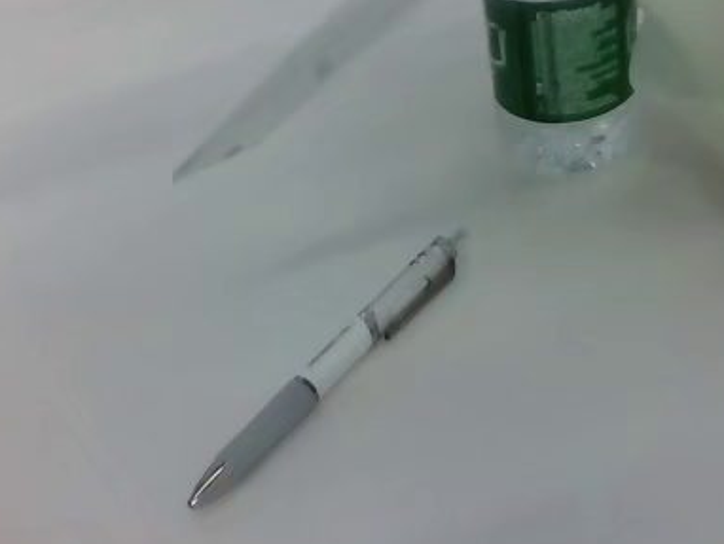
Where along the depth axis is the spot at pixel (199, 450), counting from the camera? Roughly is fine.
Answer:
Looking through the camera, the spot at pixel (199, 450) is about 39 cm away.
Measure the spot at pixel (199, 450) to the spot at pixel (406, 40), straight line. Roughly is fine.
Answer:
The straight-line distance between the spot at pixel (199, 450) and the spot at pixel (406, 40) is 26 cm.
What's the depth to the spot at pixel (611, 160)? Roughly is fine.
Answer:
The spot at pixel (611, 160) has a depth from the camera of 46 cm.
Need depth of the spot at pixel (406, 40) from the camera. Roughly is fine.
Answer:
The distance between the lens and the spot at pixel (406, 40) is 57 cm.
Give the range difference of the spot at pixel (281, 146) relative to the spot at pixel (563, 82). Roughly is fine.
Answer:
Subtracting the depth of the spot at pixel (563, 82) from that of the spot at pixel (281, 146) gives 9 cm.
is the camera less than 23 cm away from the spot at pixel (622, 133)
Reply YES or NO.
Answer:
NO.
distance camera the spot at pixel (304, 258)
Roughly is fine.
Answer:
From the viewpoint of this photo, the spot at pixel (304, 258) is 46 cm away.
